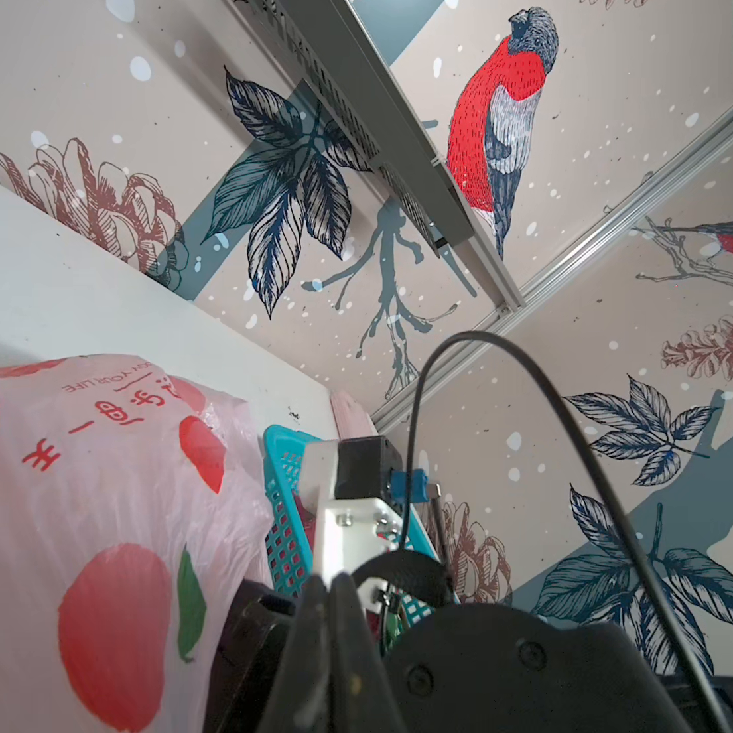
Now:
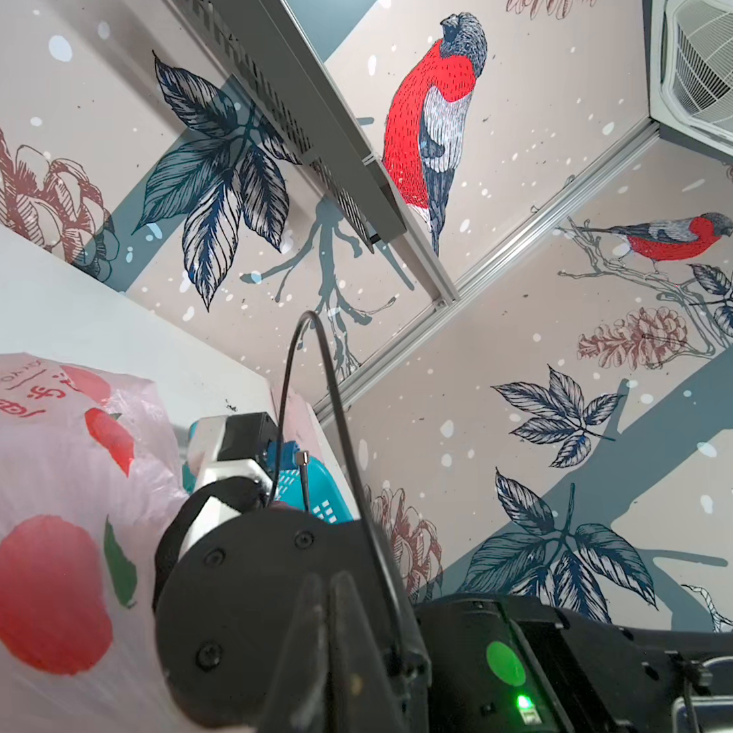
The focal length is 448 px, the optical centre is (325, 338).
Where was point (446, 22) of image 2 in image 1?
[514, 19]
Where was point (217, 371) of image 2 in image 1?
[279, 378]
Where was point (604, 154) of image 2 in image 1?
[687, 148]
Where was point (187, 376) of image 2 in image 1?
[252, 383]
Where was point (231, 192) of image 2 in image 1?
[294, 200]
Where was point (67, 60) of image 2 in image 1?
[146, 79]
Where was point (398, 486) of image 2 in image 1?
[461, 500]
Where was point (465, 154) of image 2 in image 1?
[533, 153]
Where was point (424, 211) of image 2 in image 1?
[488, 215]
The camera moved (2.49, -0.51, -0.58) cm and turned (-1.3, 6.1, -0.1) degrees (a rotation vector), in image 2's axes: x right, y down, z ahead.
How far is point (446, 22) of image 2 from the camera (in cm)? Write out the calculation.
Same point in image 1: (514, 19)
Lens distortion: small, but non-square pixels can throw off triangulation
Estimated depth: about 66.3 cm
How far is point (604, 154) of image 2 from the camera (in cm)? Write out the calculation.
Same point in image 1: (687, 148)
Lens distortion: small, but non-square pixels can throw off triangulation
Estimated depth: about 95.0 cm
